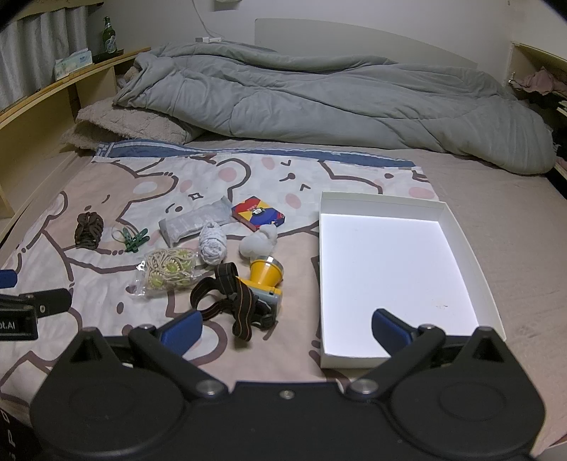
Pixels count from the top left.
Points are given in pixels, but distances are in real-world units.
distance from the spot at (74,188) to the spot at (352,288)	72 cm
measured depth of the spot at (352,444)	4 cm
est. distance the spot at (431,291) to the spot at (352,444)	42 cm
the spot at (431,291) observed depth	39 cm
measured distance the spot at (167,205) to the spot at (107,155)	37 cm
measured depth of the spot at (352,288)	39 cm
